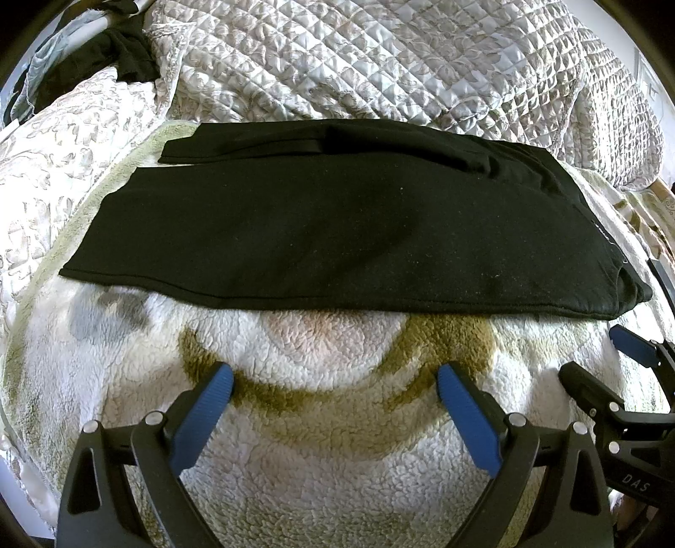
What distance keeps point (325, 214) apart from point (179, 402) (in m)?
0.139

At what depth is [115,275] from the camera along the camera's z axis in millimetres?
129

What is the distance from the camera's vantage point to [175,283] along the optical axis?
0.437 feet

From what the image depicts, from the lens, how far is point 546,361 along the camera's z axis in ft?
0.354

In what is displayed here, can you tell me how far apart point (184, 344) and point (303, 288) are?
70 millimetres

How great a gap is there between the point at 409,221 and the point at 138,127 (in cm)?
41.4

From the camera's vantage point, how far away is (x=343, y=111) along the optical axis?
1.138ft

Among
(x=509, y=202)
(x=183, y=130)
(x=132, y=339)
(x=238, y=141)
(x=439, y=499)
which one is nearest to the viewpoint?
(x=439, y=499)

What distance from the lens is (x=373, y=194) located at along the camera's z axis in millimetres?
182

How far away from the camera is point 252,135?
0.809ft

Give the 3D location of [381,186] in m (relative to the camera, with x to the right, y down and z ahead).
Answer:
(0.037, -0.081, 0.189)

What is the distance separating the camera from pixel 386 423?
0.315 feet

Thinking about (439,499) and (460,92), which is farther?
(460,92)

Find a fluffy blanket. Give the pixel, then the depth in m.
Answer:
(329,443), 0.090 m

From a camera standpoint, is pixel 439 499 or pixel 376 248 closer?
pixel 439 499

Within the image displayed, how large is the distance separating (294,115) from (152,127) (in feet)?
0.773

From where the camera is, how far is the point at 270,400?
0.334 feet

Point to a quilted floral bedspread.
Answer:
[380,63]

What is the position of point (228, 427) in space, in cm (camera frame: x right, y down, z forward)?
(-4.4, 5.8, 9.1)
